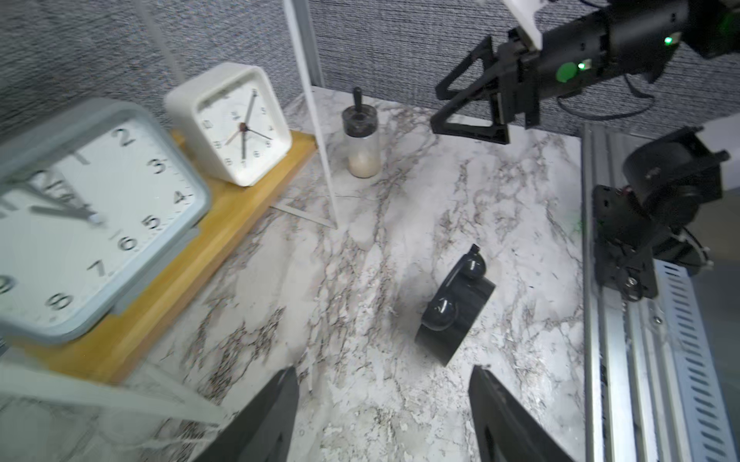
Question: Calculate the tool-frame translation, excluding approach, that aligns the gripper with the small jar. I need it in m. Number only. Count right and down as positive.
Answer: [-0.029, -0.061]

Question: How far from the camera would you say the small white square clock seen at (224, 109) is? I need it in m. Number only.
Answer: 0.225

Question: Still short of the small jar after the jaws advance 0.9 m straight ahead?
Answer: no

Question: how much left or right till im lined up with the small white square clock seen at (224, 109)
I need it in m. Number only. Use signs: + is right.
Answer: -0.134

